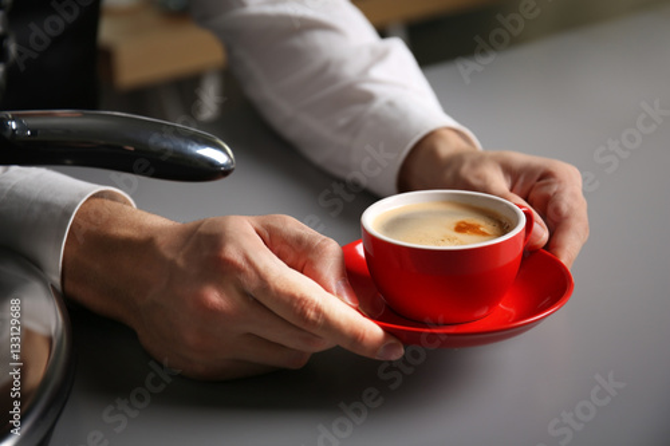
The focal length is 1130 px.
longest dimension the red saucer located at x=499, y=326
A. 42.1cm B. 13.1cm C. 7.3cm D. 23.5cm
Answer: B
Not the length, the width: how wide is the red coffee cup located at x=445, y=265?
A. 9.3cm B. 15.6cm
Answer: A
